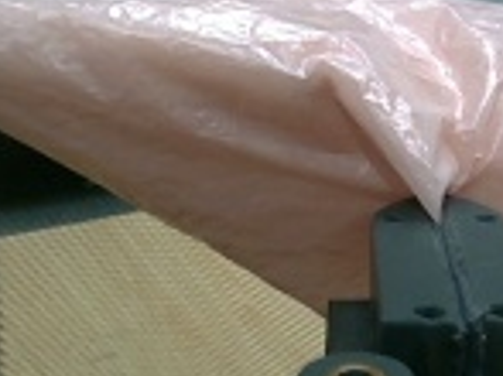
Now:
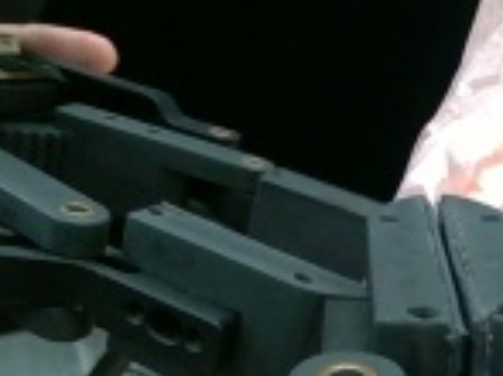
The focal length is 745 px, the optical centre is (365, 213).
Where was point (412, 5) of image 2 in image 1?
out of view
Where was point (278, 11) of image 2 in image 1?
out of view
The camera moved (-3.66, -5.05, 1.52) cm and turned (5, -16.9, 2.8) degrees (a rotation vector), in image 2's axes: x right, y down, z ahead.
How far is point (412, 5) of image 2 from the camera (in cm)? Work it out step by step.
Same point in image 1: out of view, so can't triangulate
Estimated depth ≈ 152.5 cm
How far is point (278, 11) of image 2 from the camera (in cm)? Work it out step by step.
Same point in image 1: out of view, so can't triangulate
Estimated depth ≈ 139.9 cm
